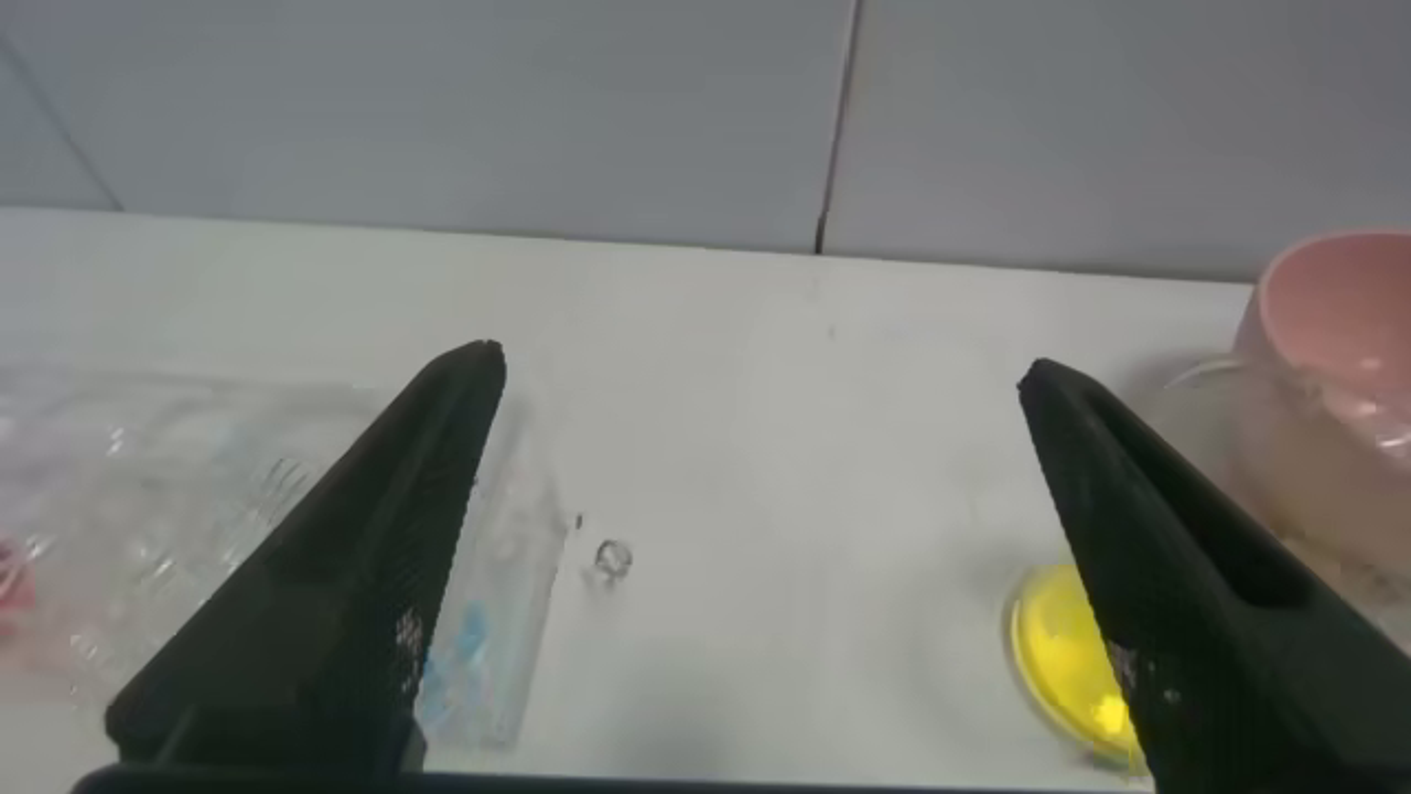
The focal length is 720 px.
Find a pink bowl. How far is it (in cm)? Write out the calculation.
Location: (1326, 329)
Opposite edges: (1322, 239), (1322, 550)
Apparent span = 550 - 239 = 311 px
Physical span ≈ 12.2 cm
Distance from the camera = focal length · physical span / apparent span = 720 · 12.2 / 311 = 28.2 cm
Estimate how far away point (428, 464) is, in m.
0.091
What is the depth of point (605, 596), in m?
0.257
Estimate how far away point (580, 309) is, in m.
0.359
